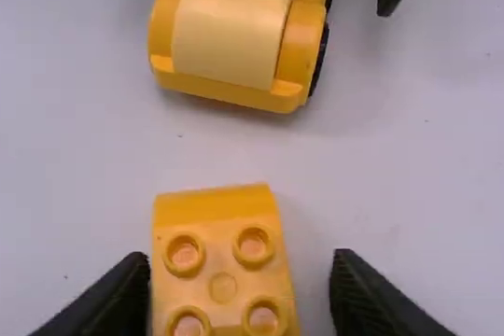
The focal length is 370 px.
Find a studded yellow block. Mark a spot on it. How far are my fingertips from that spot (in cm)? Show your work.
Where the fingertips would meet: pixel (243, 272), depth: about 9.5 cm
Studded yellow block: pixel (222, 289), depth: about 8.1 cm
Forward = object depth - fingertip depth = 8.1 - 9.5 = -1.4 cm
Right of the fingertips: about -0.5 cm
Down from the fingertips: about -0.1 cm
Straight-line distance = sqrt(forward^2 + right^2 + down^2) = sqrt((-1.4)^2 + (-0.5)^2 + (-0.1)^2) = 1.5 cm
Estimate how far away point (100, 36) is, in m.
0.152
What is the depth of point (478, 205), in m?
0.117
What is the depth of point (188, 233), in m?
0.085
